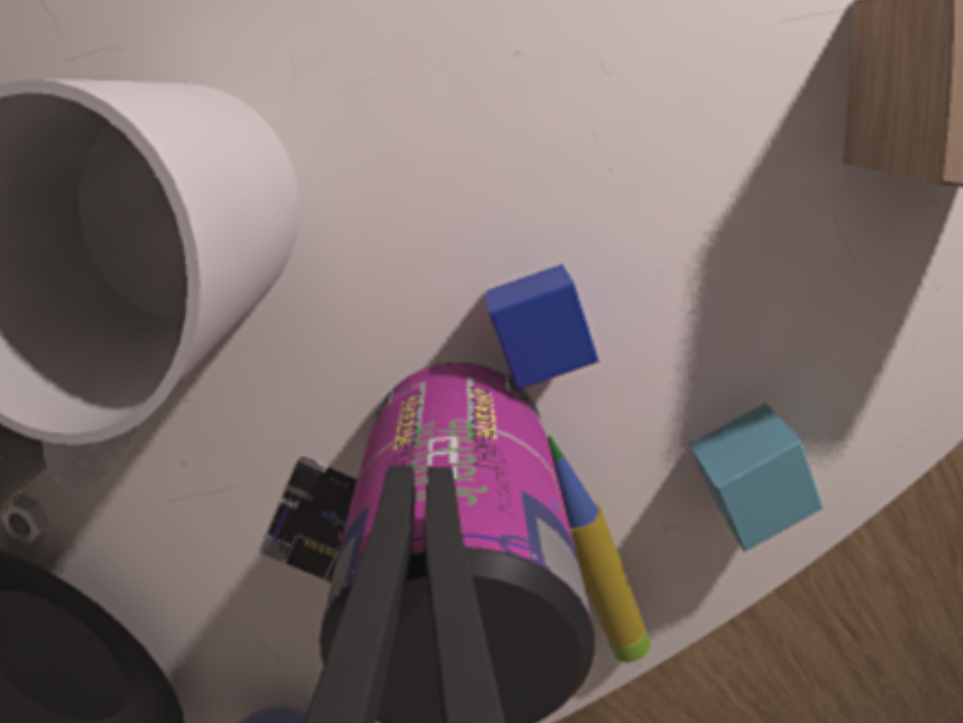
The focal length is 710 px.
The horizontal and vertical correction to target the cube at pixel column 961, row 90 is 159 millimeters to the right and 76 millimeters up.
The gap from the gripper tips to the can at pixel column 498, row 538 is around 21 millimeters.
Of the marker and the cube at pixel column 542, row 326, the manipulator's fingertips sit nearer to the cube.
